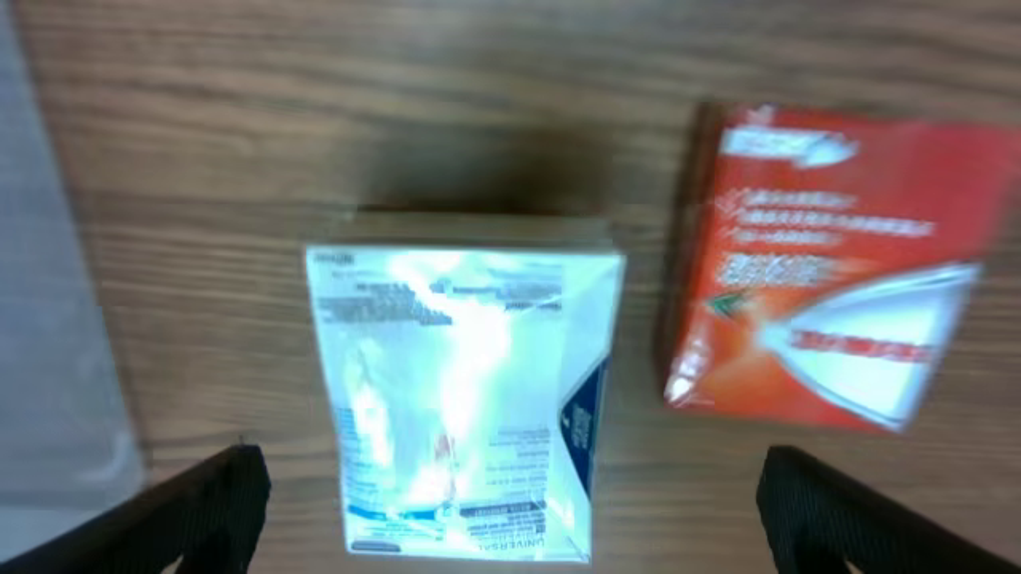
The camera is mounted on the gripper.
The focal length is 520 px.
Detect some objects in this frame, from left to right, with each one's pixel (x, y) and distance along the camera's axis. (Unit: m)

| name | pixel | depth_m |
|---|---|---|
| white plastic packet | [465, 385] | 0.130 |
| red box | [835, 267] | 0.131 |

